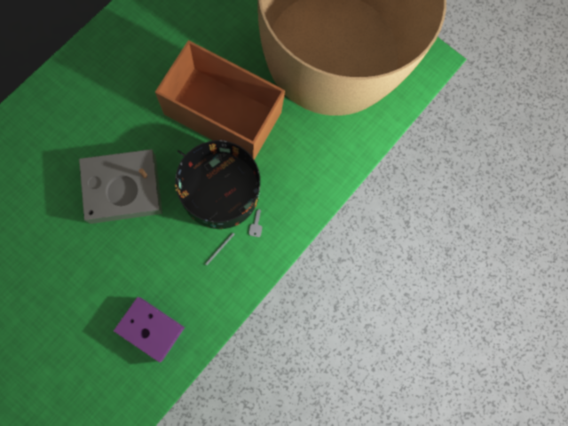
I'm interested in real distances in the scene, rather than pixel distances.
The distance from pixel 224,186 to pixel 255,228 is 81 millimetres.
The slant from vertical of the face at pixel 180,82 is 1°.
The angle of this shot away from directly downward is 13°.
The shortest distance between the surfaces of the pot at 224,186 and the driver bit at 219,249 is 9 millimetres.
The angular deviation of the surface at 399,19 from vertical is 11°.
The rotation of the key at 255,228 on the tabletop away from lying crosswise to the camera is 80°.
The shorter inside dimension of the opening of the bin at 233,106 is 88 millimetres.
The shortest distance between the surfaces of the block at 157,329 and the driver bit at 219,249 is 92 millimetres.
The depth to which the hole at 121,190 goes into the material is 11 millimetres.
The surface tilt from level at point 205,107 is 0°.
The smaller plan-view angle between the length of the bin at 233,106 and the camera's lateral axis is 28°.
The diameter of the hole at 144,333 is 14 millimetres.
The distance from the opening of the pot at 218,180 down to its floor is 55 millimetres.
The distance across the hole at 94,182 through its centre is 20 millimetres.
